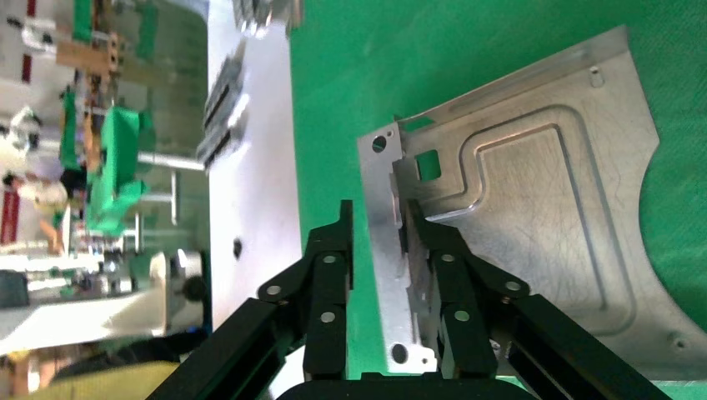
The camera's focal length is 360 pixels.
The camera sees the spot at pixel (x=640, y=265) at a depth of 14 cm.
In this image, the depth of the spot at pixel (x=645, y=166) is roughly 14 cm.
The camera depth at the spot at pixel (x=605, y=56) is 15 cm.
From the spot at pixel (x=640, y=265) to the spot at pixel (x=645, y=166) it is 4 cm.
